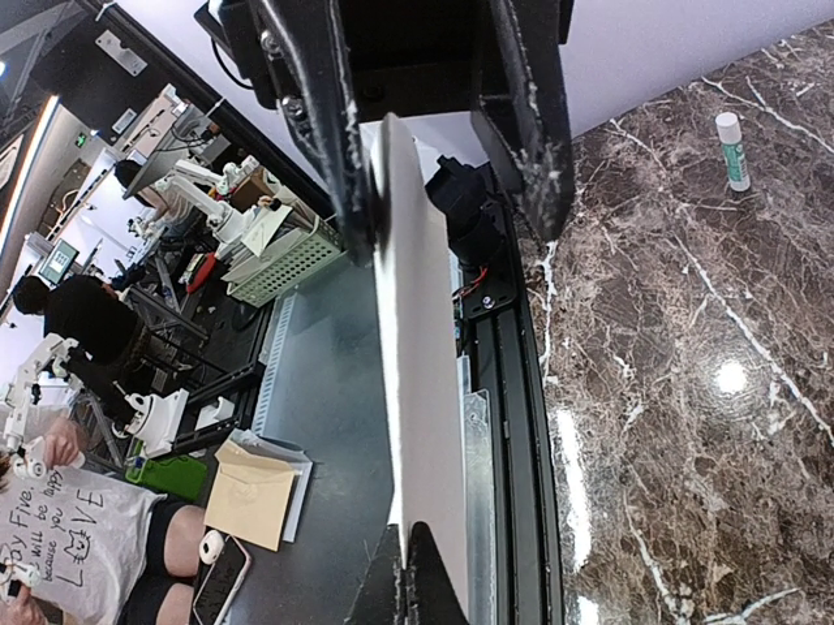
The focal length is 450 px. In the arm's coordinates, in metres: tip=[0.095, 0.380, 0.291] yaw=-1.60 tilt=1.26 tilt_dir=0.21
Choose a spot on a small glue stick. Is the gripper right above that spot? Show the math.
Small glue stick: at (727, 124)
Where the gripper would land: (628, 588)
Error right in the picture ≈ 0.238 m
Error up in the picture ≈ 0.323 m
Picture right, in the arm's axes = (cos(yaw), sin(yaw)) = (cos(-1.60), sin(-1.60)) = (-0.029, -1.000)
Picture up, in the arm's axes = (-sin(yaw), cos(yaw)) = (1.000, -0.029)
Move = error right · picture right + error up · picture up = 0.238 · (-0.029, -1.000) + 0.323 · (1.000, -0.029) = (0.316, -0.247) m
New position = tip + move = (0.095, 0.380) + (0.316, -0.247) = (0.411, 0.133) m
Distance to move = √(0.316² + (-0.247)²) = 0.401 m
Lined up (within 0.02 m)? 0.401 ≥ 0.02, so no
